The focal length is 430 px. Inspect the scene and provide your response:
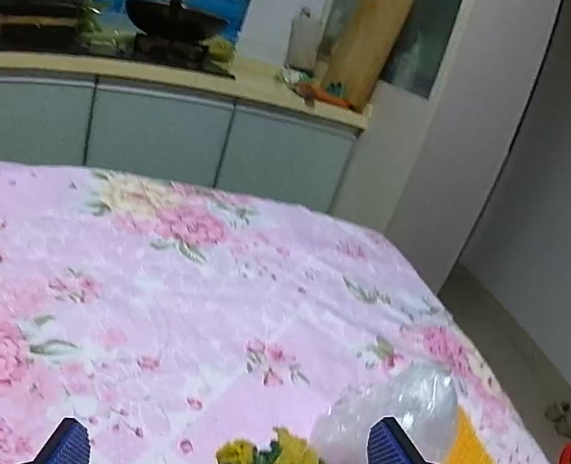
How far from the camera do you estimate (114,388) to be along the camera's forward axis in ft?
0.77

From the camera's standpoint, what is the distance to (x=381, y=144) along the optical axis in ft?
3.81

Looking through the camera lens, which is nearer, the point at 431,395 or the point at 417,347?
the point at 431,395

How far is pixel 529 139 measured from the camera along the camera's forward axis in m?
2.15

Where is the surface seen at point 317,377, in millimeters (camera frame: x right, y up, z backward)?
(26, -109, -312)

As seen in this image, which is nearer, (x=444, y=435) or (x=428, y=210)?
(x=444, y=435)

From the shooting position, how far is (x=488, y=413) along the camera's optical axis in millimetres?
330

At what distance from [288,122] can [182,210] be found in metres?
0.76

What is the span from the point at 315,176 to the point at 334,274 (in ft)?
2.78

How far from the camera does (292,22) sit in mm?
1551

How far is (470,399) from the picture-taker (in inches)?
13.38

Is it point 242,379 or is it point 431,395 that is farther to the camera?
point 242,379

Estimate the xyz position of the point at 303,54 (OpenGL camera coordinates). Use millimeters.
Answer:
(85, 669, -1524)

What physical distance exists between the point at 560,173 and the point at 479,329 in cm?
95.8

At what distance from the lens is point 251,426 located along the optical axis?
24.9cm

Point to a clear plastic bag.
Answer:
(401,405)

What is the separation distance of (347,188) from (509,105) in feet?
1.80

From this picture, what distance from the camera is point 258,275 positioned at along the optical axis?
1.335 ft
